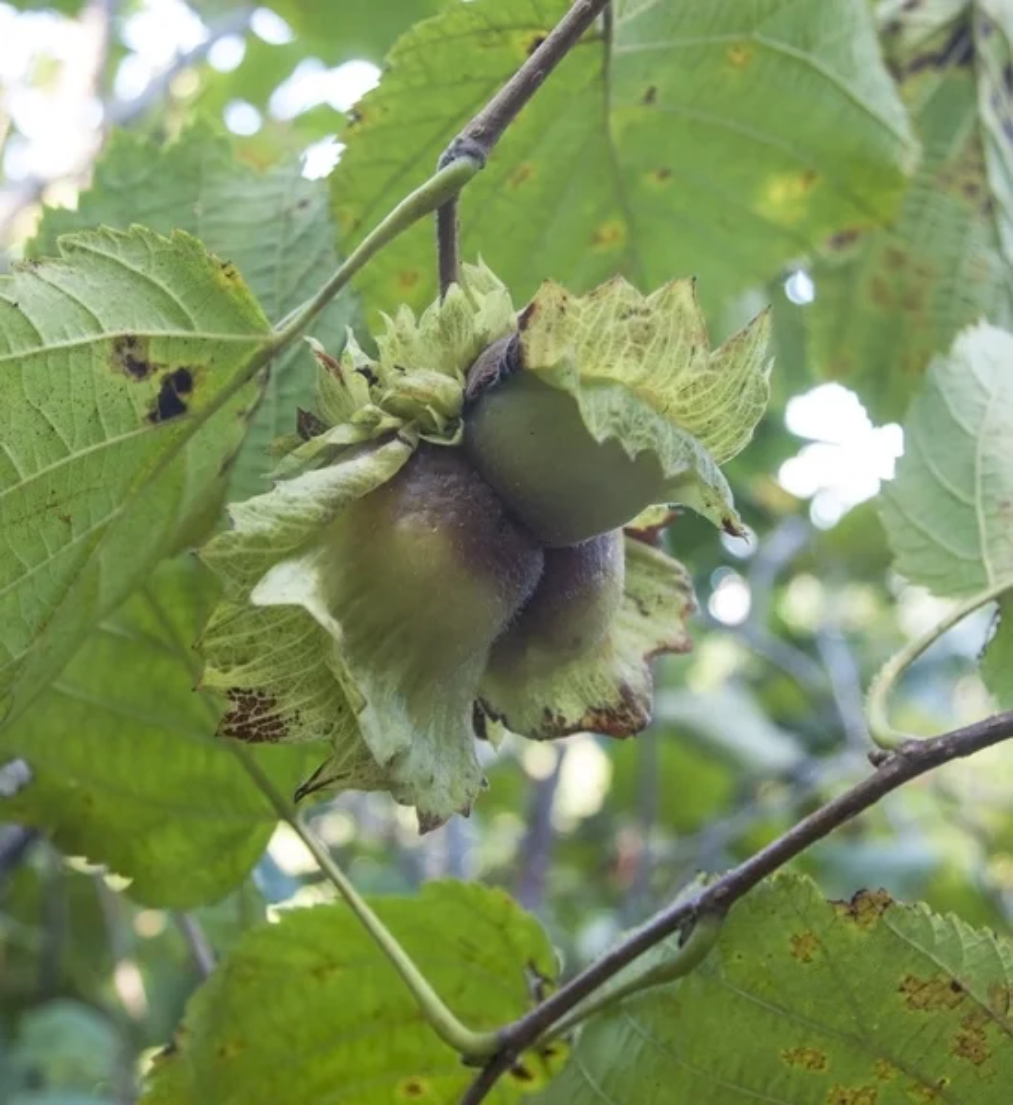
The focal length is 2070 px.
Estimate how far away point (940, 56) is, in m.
0.221
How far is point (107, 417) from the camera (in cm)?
13.7
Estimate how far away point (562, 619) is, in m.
0.137
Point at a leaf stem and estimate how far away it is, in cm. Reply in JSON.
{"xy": [376, 925], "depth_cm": 15.8}
